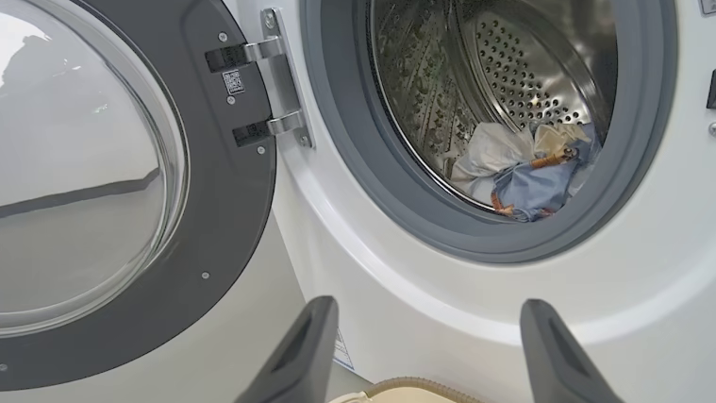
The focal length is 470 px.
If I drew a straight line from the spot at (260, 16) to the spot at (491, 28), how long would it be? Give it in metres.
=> About 0.330 meters
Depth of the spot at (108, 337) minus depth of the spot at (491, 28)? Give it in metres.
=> About -0.124 meters
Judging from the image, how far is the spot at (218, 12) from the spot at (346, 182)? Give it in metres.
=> About 0.201 meters
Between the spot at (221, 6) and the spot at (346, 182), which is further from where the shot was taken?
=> The spot at (346, 182)
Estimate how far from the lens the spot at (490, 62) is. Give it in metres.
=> About 0.660 meters
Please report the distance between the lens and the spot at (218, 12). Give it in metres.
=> About 0.447 meters
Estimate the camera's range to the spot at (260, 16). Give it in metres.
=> About 0.477 meters
